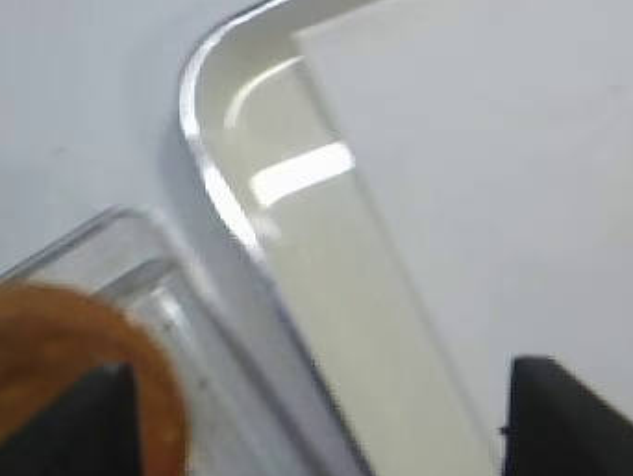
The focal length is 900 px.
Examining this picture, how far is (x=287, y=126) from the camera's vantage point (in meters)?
0.274

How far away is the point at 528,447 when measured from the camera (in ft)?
0.361

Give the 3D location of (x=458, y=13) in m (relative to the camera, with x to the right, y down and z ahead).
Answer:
(0.043, -0.068, 0.276)

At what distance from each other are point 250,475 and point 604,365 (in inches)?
4.27

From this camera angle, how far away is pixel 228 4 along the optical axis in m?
0.281

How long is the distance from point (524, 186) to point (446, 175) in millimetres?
23

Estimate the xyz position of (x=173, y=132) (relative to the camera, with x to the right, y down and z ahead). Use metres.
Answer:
(-0.044, -0.032, 0.277)

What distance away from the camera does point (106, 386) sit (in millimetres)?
108

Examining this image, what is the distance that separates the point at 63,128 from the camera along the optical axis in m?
0.278

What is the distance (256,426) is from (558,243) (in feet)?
0.343

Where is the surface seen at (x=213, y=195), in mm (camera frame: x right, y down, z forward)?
(-30, -13, 267)

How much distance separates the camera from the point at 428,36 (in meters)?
0.276

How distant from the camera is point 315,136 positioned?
274 millimetres

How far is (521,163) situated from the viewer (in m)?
0.272

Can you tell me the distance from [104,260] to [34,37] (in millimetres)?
72

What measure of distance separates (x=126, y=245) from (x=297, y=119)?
0.064 m

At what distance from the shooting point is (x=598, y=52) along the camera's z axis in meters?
0.275

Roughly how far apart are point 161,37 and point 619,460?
221mm
